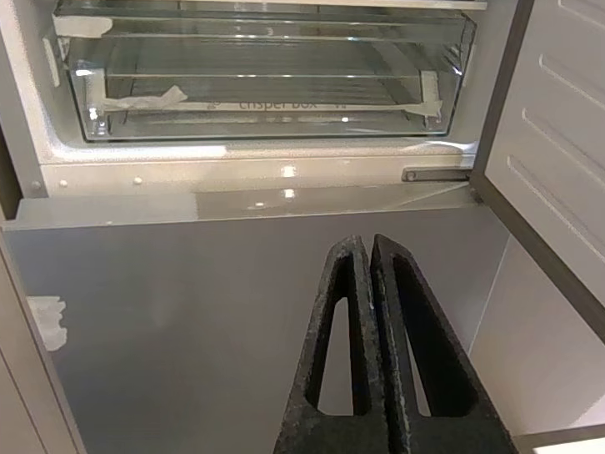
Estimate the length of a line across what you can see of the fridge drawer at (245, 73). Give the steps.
True span ≈ 44.7 cm
Edge pixels: (65, 69), (462, 79)
Span in pixels = √((462 - 65)² + (79 - 69)²) = 397 px
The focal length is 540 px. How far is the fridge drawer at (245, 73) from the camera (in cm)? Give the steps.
Distance from the camera = focal length × true span / span in pixels = 540 × 44.7 / 397 = 60.8 cm
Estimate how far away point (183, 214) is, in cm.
60.0
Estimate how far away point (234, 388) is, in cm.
78.4
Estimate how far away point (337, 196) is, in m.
0.651
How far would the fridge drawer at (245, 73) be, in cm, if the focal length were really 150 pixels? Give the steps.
Distance from the camera = focal length × true span / span in pixels = 150 × 44.7 / 397 = 16.9 cm
